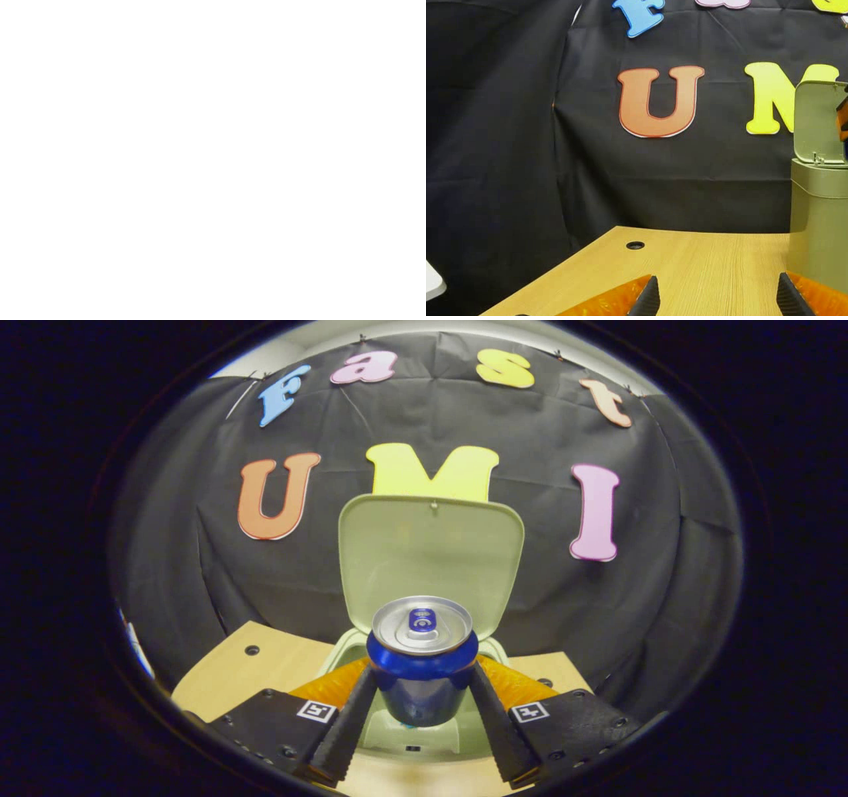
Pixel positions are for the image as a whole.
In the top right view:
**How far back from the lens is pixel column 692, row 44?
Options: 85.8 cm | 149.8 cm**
85.8 cm

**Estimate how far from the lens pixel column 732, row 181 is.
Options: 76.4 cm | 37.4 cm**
76.4 cm

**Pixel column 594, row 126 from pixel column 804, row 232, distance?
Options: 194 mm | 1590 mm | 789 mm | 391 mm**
789 mm

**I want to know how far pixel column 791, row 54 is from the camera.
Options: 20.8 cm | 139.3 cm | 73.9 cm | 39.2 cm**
73.9 cm

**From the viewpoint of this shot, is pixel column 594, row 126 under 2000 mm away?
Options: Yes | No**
Yes

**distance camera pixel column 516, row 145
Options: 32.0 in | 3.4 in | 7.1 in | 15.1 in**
32.0 in

